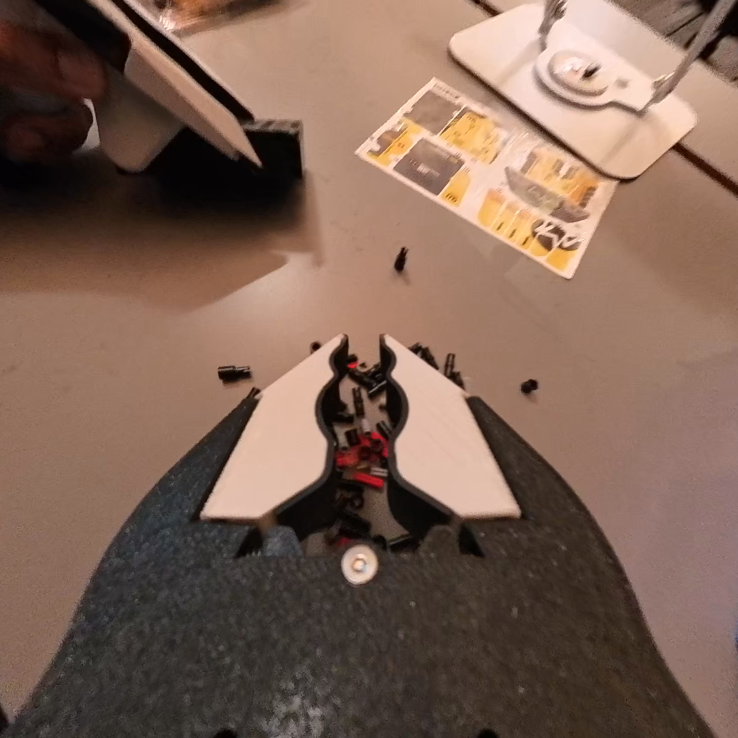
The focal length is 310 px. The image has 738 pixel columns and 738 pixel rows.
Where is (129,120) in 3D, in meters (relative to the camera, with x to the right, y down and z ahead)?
(-0.122, -0.127, 0.158)

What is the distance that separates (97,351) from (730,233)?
483 mm

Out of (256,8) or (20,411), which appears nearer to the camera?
(20,411)

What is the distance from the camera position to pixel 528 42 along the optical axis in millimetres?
323

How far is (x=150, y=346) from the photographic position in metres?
0.175

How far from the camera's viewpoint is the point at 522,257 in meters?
0.231

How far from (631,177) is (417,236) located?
0.212 metres

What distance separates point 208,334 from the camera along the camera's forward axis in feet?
0.595

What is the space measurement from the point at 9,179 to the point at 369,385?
0.843ft

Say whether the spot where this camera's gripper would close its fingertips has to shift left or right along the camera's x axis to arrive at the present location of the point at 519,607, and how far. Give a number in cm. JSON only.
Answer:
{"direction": "right", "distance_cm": 2.3}

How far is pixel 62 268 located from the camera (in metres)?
0.183

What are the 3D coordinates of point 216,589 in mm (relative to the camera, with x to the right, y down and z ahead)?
(-24, 35, 49)

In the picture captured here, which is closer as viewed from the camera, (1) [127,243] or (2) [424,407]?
(2) [424,407]

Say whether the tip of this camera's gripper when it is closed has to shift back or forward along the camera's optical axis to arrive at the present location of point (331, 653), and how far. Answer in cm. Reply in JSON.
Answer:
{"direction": "back", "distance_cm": 11.0}

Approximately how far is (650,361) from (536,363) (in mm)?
85

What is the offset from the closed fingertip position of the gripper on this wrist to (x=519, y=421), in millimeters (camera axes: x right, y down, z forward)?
(91, 46, 34)

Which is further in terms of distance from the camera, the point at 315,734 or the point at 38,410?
the point at 38,410

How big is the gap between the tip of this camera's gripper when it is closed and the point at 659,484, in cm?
19.4

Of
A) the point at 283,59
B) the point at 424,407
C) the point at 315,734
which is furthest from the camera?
the point at 283,59

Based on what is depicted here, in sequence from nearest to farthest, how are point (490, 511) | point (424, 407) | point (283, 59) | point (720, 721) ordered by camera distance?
point (490, 511) → point (424, 407) → point (720, 721) → point (283, 59)

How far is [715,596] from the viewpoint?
0.166m

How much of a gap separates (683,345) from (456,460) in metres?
0.253

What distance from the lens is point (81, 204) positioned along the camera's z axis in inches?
7.84

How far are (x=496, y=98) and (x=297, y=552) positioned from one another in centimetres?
39.3

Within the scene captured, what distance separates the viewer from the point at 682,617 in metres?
0.161

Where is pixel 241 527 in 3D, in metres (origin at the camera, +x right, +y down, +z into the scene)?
(-0.025, 0.032, 0.061)

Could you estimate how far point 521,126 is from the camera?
11.07 inches
